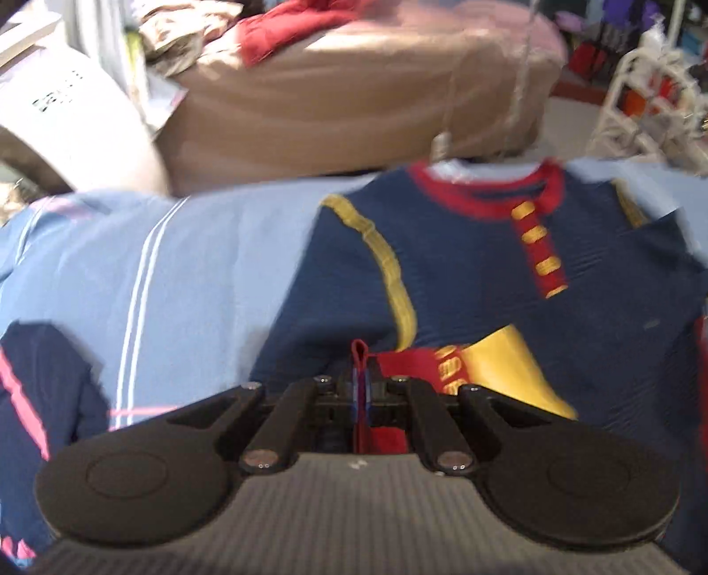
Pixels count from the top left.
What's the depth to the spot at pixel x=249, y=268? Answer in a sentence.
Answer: Its depth is about 25.0cm.
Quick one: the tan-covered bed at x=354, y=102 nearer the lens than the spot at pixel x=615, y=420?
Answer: No.
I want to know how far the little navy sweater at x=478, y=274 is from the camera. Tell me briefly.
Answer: Maybe 23.5cm.
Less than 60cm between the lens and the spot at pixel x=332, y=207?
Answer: Yes.
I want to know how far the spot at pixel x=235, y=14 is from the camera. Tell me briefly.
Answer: Roughly 86.9cm from the viewpoint.
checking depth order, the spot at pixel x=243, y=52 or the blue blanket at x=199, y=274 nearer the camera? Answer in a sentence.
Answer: It looks like the blue blanket at x=199, y=274 is nearer.
